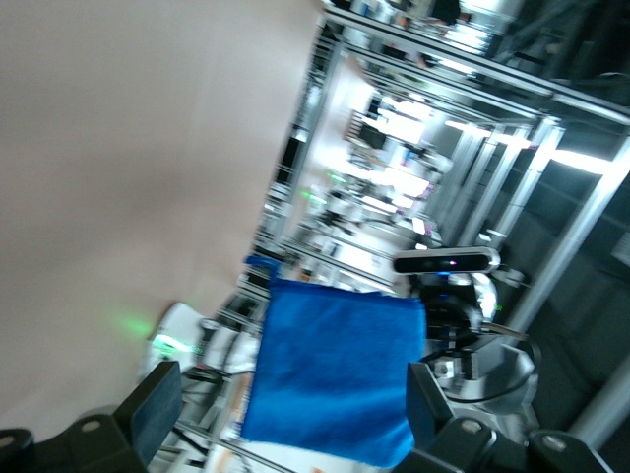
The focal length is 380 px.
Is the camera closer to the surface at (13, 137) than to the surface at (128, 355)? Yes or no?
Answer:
Yes
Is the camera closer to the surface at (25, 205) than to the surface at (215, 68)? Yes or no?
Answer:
Yes
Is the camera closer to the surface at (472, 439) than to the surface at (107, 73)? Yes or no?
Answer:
Yes
